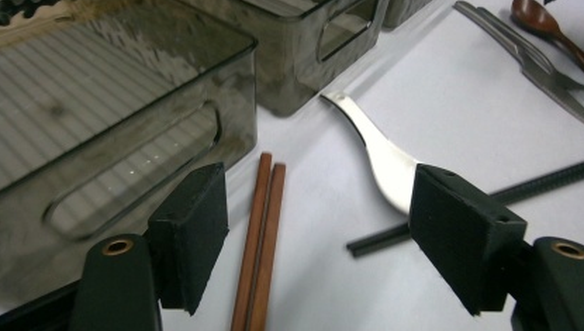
From the viewpoint of this shot, is the brown chopsticks at [259, 240] under 14 in away?
A: No B: Yes
B
When you look at this picture and think about how far things are from the camera, which would you say is nearer, the spot at [61, 269] or the spot at [556, 206]?
A: the spot at [556, 206] B: the spot at [61, 269]
B
Does the white spoon at [377, 155] fall at a range of less than 20 in from the camera?
A: Yes B: No
A
Checking: how far is the white spoon at [377, 155] from the brown chopsticks at [259, 240]?
A: 4 in B: 2 in
A
